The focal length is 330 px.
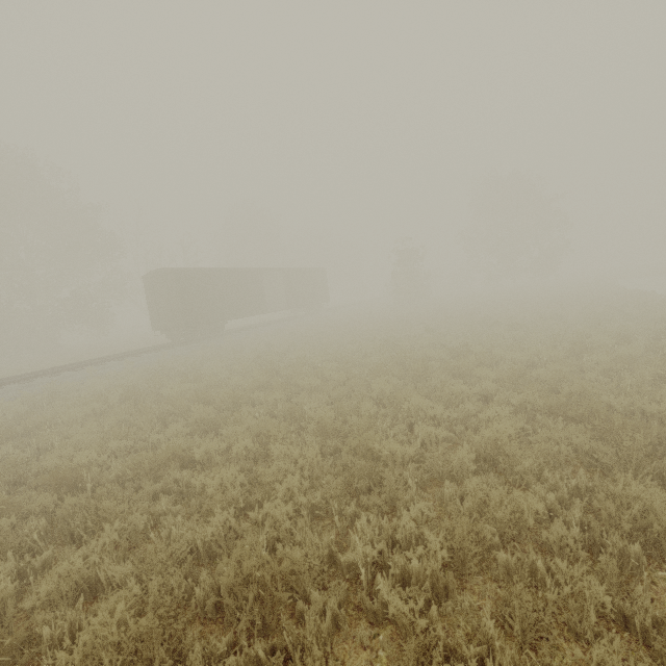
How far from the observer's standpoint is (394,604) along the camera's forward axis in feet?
9.37

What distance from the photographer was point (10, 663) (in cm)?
284

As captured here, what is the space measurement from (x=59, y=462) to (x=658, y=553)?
9.08 metres

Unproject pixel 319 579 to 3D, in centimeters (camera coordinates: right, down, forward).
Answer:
(-14, 267, 361)

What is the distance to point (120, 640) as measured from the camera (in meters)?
2.71

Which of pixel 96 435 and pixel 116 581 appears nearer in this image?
pixel 116 581

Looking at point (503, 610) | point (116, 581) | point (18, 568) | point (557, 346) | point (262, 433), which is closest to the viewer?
point (503, 610)

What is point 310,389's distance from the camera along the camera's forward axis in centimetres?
998

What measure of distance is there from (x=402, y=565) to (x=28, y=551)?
511cm

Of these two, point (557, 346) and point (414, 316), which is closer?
point (557, 346)

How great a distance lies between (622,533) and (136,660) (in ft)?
15.0

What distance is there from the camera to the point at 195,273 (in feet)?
70.6

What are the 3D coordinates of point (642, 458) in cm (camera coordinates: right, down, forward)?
(433, 175, 465)

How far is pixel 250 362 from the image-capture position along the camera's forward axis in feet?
47.0

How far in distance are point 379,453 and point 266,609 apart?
2489 mm

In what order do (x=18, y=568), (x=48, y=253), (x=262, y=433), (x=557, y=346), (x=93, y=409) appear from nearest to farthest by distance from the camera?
(x=18, y=568) → (x=262, y=433) → (x=93, y=409) → (x=557, y=346) → (x=48, y=253)

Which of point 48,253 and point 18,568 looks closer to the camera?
point 18,568

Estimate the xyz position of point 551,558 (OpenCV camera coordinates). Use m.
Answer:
(2.12, 2.19, 3.23)

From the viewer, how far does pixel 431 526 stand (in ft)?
13.4

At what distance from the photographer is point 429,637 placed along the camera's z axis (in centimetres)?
266

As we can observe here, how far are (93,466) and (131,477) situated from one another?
1126 mm
